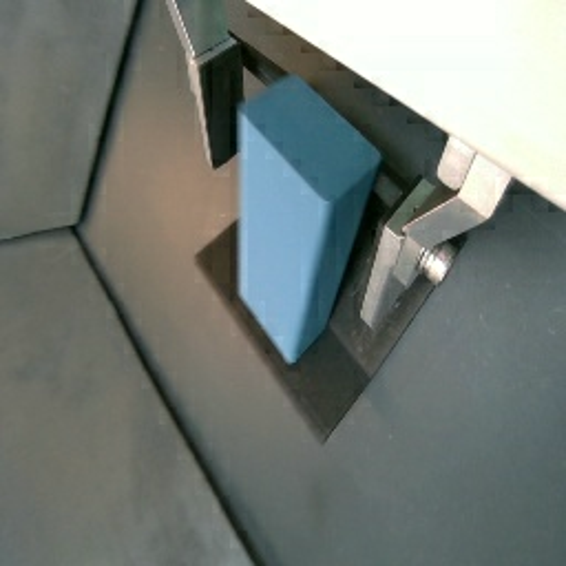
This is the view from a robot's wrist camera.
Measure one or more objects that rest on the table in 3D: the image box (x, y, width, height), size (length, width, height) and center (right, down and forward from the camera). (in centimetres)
blue rectangular block: [239, 77, 141, 286], [9.4, 5.0, 9.0], [1.0, -1.7, 17.5] cm

